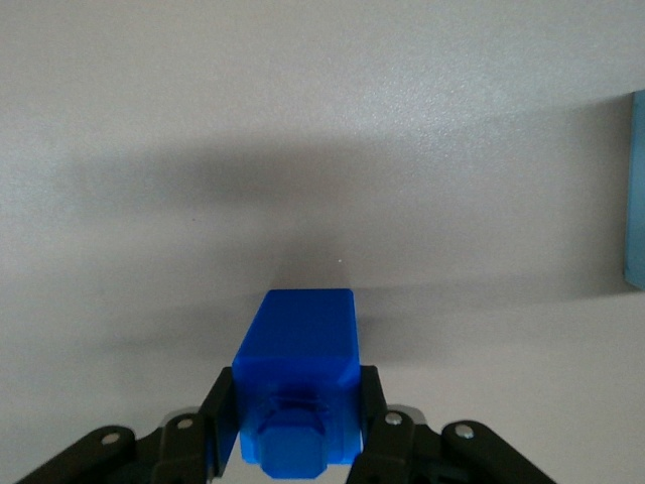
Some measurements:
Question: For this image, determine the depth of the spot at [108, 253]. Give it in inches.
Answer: 8.0 in

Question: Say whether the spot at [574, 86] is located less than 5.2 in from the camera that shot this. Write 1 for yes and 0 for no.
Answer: 0

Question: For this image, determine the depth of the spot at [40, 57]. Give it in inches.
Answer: 7.1 in

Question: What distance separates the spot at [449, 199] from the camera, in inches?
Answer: 7.5 in

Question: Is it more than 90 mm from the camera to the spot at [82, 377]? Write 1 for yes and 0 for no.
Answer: 1

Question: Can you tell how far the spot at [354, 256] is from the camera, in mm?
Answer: 198 mm

